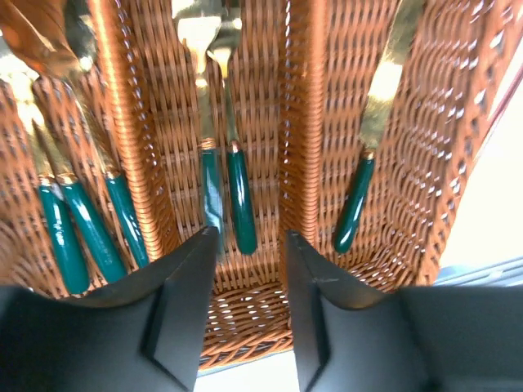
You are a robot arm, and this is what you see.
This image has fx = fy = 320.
[INFO] the woven tray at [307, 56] side relative to gripper (left/right): right
[INFO] the woven tray distance along gripper axis: 59 mm
[INFO] lens-to-teal handle at [66, 247] distance: 196 mm
[INFO] fingertip-to-fork at [222, 48] distance: 102 mm
